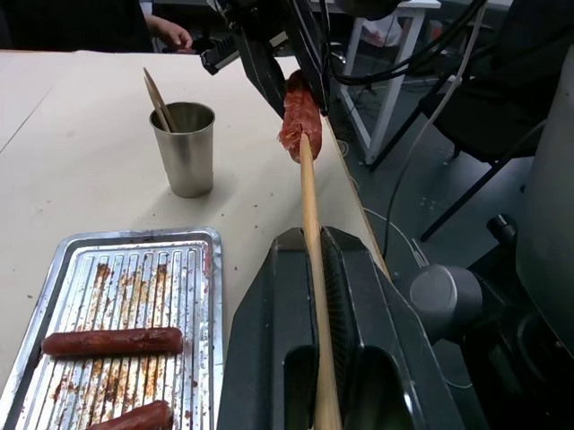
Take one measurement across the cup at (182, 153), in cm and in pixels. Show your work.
True span ≈ 9.6 cm
Edges: (182, 102), (182, 196)
Span in pixels = 196 - 102 = 94 px
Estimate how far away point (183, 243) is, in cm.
32.0
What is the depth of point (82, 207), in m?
0.35
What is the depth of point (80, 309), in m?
0.27
